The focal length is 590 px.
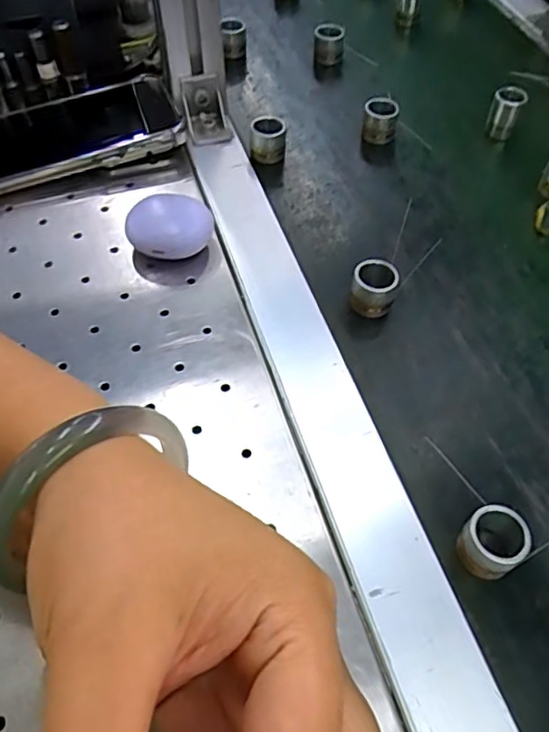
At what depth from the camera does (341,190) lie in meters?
0.409

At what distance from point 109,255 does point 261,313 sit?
12.5 centimetres

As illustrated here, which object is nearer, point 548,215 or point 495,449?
point 495,449

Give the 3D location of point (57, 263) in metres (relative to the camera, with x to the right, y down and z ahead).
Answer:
(-0.135, -0.064, 0.367)

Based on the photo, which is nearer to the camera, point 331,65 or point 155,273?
point 155,273

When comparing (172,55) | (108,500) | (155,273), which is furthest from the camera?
(172,55)

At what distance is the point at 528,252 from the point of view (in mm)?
377

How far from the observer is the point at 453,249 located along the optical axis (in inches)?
14.47

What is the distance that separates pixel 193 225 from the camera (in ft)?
1.179

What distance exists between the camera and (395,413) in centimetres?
30.5

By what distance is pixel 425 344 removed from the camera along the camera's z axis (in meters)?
0.335

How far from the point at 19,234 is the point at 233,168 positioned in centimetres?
15.3

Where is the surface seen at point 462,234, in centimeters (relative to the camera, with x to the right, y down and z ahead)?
(12.1, -8.4, 37.9)

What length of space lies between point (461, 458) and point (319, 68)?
358 mm

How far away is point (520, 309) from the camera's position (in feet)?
1.143

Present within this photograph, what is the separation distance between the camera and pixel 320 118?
45.7 centimetres

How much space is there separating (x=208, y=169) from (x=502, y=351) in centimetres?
24.2

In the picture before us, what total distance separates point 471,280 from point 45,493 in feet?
0.913

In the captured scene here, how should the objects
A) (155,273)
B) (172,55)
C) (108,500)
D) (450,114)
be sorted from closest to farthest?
(108,500) → (155,273) → (172,55) → (450,114)

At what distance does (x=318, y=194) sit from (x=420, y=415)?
0.593 ft

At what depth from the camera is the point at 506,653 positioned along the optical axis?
0.788 feet

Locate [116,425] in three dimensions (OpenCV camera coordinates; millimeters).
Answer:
(-49, 19, 184)

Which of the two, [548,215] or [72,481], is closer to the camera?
[72,481]
